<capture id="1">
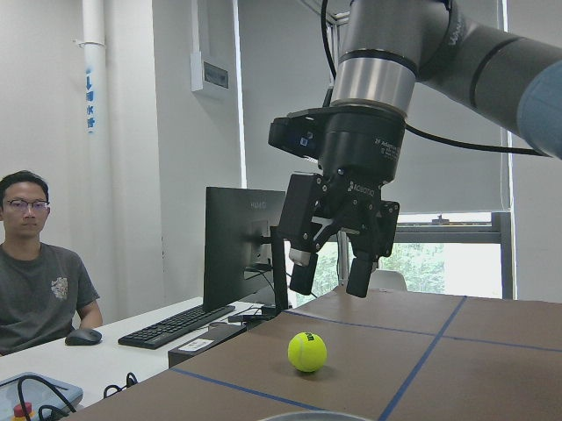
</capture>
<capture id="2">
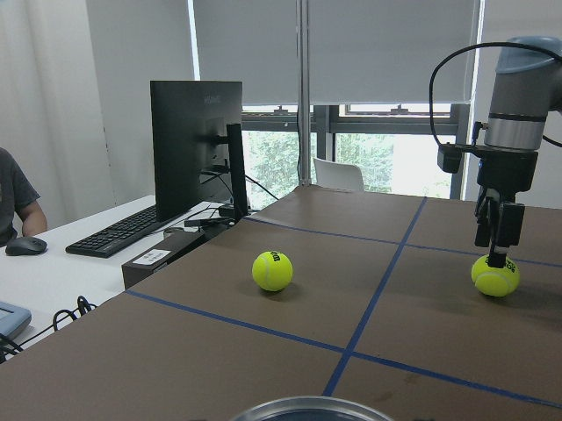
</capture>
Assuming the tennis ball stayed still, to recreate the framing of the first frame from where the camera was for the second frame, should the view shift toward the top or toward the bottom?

toward the top

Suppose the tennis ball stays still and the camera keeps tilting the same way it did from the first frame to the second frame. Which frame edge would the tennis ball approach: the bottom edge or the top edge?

the top edge

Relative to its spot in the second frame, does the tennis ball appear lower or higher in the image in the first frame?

lower

